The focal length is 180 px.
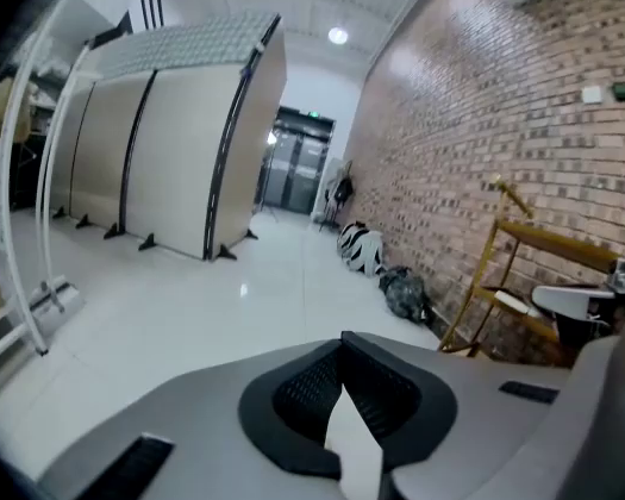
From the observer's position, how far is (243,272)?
1.162 m

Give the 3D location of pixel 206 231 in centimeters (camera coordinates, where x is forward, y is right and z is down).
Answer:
(109.9, -68.5, -11.6)

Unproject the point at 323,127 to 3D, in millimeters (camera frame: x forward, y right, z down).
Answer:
(4440, 213, -3406)

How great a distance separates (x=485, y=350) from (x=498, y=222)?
57.4 centimetres

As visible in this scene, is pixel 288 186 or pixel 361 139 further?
pixel 288 186

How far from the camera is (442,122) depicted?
1046 mm

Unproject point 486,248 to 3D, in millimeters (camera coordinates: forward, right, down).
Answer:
(405, 535, -4)

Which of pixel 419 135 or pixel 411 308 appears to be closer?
pixel 411 308

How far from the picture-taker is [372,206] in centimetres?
224.2

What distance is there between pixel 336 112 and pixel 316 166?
1622 mm

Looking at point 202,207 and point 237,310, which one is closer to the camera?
point 237,310

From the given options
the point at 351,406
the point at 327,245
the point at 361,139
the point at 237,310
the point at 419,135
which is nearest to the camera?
the point at 351,406

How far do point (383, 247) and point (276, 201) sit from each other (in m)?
3.977

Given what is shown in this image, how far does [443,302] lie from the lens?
35.00 inches

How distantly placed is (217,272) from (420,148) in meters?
1.921

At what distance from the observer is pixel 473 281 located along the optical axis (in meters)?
0.432

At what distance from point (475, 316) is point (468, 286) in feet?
0.549

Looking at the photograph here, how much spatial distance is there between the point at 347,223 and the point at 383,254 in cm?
158.8

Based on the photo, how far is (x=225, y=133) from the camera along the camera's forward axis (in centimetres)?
93.3

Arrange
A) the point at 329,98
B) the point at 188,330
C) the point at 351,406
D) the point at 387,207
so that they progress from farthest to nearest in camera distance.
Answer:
the point at 329,98 > the point at 387,207 > the point at 188,330 > the point at 351,406

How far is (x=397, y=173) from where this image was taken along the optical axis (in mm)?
1711

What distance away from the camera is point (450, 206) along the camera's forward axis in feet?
3.116

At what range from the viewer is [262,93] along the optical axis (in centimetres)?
108.7
